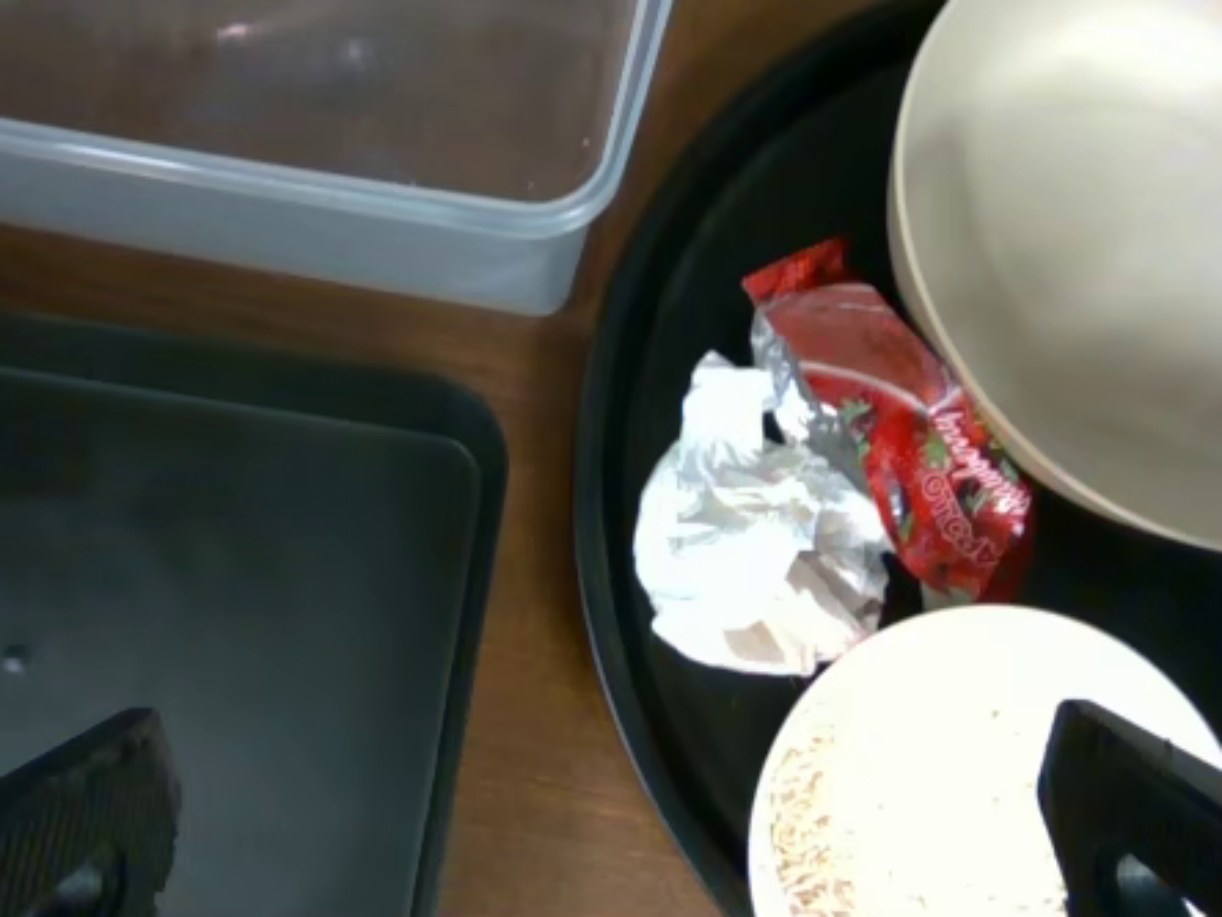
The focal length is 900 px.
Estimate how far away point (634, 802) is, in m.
0.258
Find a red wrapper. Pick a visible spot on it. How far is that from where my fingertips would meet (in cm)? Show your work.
Where the fingertips would meet: at (606, 752), depth ≈ 9.5 cm
Red wrapper: at (939, 475), depth ≈ 24.9 cm
Forward = object depth - fingertip depth = 24.9 - 9.5 = 15.4 cm
Right of the fingertips ≈ 9.1 cm
Down from the fingertips ≈ -2.3 cm
Total distance = √(forward² + right² + down²) = √(15.4² + 9.1² + (-2.3)²) = 18.0 cm
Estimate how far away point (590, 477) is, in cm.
26.5
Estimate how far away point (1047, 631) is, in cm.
22.1
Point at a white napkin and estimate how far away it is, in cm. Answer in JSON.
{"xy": [758, 541], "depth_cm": 23.8}
